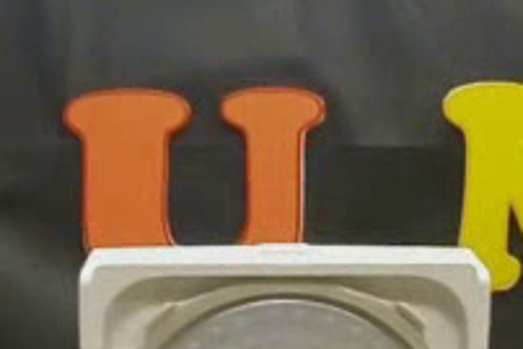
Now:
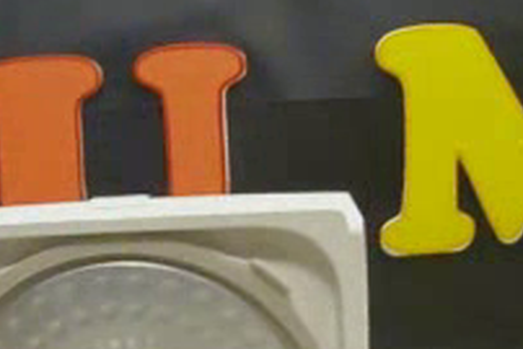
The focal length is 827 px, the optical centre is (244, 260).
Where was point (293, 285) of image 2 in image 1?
[430, 325]
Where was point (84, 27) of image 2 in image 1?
[173, 64]
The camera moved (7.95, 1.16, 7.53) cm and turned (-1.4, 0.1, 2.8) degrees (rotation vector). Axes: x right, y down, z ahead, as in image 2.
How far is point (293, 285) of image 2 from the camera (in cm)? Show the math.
Same point in image 1: (430, 325)
Lens distortion: too large to triangulate
Depth ≈ 36.6 cm
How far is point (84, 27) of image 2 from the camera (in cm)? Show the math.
Same point in image 1: (173, 64)
Lens distortion: too large to triangulate
Depth ≈ 90.5 cm
